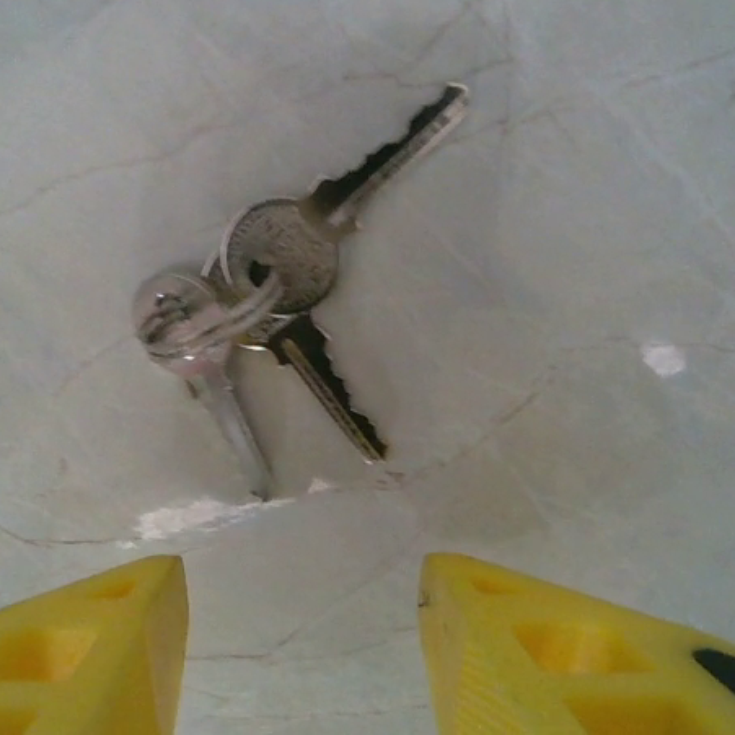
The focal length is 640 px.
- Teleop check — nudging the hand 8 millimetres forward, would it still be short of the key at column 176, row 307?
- Yes.
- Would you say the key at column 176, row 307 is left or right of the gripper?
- Left.
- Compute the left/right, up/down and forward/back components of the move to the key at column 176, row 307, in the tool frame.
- Left: 19 millimetres / up: 35 millimetres / forward: 20 millimetres.
